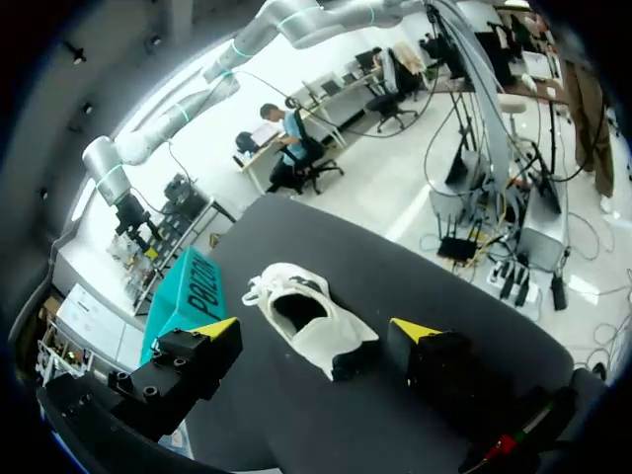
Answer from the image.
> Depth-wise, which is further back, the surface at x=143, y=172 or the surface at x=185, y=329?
The surface at x=143, y=172.
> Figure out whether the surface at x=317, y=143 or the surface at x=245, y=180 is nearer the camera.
The surface at x=317, y=143.
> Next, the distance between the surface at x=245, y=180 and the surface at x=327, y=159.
1.3 m.
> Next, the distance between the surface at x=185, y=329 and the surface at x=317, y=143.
2.3 m.
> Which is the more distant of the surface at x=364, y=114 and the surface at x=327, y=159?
The surface at x=364, y=114.
